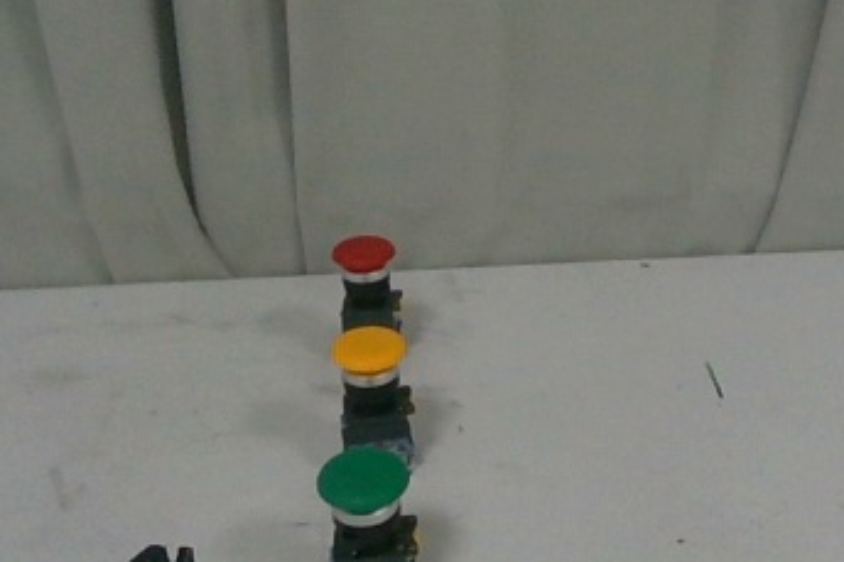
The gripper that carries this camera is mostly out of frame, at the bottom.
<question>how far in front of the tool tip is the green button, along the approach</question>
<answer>About 25.0 centimeters, forward only.</answer>
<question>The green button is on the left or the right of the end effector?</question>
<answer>For the green button, it's left.</answer>
